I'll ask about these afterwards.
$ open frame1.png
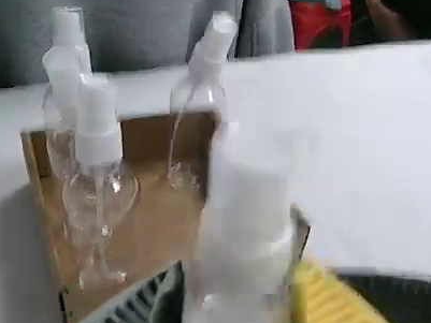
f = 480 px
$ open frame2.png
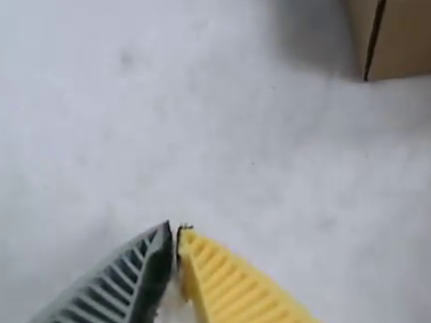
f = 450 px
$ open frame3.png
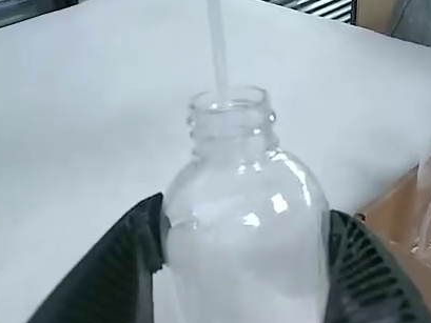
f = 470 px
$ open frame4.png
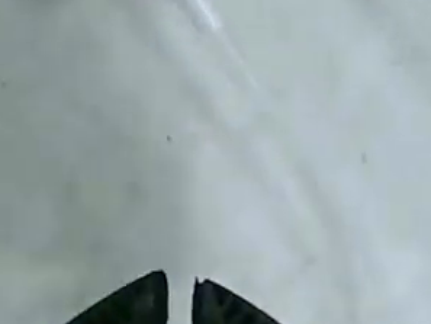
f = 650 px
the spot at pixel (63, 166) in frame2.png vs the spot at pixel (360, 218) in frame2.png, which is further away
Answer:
the spot at pixel (63, 166) in frame2.png
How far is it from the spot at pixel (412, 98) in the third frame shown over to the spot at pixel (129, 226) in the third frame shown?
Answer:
approximately 38.4 cm
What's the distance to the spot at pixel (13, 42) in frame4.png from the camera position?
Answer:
approximately 13.2 cm
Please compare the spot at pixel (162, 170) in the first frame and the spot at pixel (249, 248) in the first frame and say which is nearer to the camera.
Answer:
the spot at pixel (249, 248) in the first frame
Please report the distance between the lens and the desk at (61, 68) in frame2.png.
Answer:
approximately 22.3 cm
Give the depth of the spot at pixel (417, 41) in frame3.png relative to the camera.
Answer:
approximately 53.4 cm
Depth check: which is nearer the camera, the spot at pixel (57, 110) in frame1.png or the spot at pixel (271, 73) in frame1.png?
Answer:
the spot at pixel (57, 110) in frame1.png
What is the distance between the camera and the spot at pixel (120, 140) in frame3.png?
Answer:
approximately 41.8 cm
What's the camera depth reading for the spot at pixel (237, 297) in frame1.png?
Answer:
approximately 12.4 cm
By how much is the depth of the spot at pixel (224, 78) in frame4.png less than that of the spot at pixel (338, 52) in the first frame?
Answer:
46.0 cm
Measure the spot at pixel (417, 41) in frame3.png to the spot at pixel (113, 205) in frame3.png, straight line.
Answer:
approximately 39.7 cm
